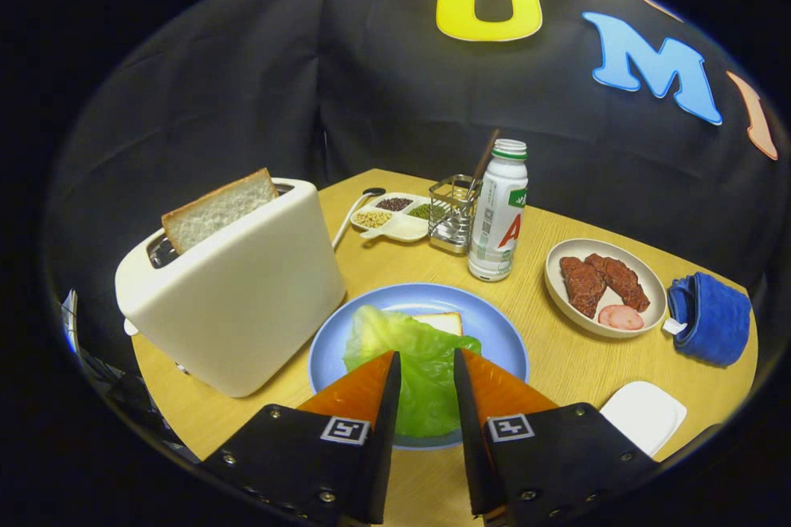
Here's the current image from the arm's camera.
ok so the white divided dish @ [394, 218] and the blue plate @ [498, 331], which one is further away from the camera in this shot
The white divided dish
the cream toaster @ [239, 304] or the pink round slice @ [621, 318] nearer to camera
The cream toaster
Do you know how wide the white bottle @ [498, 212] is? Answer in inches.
2.2 inches
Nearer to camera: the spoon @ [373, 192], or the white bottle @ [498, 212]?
The white bottle
